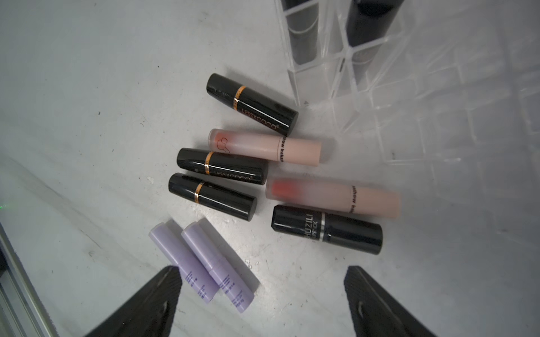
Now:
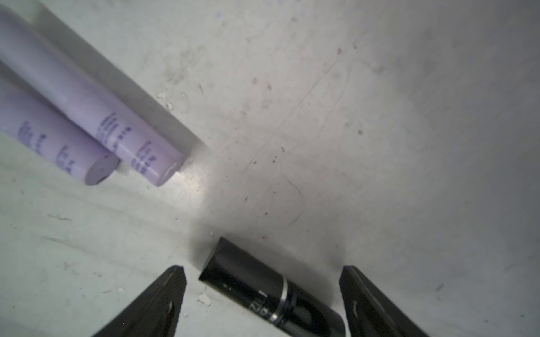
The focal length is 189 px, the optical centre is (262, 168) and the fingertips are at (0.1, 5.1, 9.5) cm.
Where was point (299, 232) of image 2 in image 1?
out of view
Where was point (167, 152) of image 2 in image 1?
[248, 296]
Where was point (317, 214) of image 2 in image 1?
out of view
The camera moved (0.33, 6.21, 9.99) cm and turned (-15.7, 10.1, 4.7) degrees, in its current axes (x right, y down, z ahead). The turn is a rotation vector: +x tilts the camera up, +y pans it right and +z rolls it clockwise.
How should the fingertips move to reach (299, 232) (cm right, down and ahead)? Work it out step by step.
Match in image 1: out of view, so can't triangulate
Depth ≈ 9.6 cm
Right of the camera ≈ 1.9 cm
Down from the camera ≈ 3.0 cm
Offset = (right, down, depth) − fingertips = (1.9, 3.0, 9.6) − (0.1, 5.1, 9.5) = (1.8, -2.1, 0.1) cm
Between the fingers? no
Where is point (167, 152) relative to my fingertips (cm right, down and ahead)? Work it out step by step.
Match in image 1: (248, 296)
Lens distortion: small, but non-square pixels can throw off triangulation
Depth ≈ 7.6 cm
Right of the camera = (x − centre x) × depth / focal length = (167 − 262) × 7.6 / 189 = -3.8 cm
Down from the camera = (y − centre y) × depth / focal length = (152 − 168) × 7.6 / 189 = -0.6 cm
Offset = (right, down, depth) − fingertips = (-3.8, -0.6, 7.6) − (0.1, 5.1, 9.5) = (-3.9, -5.7, -1.9) cm
Between the fingers? no
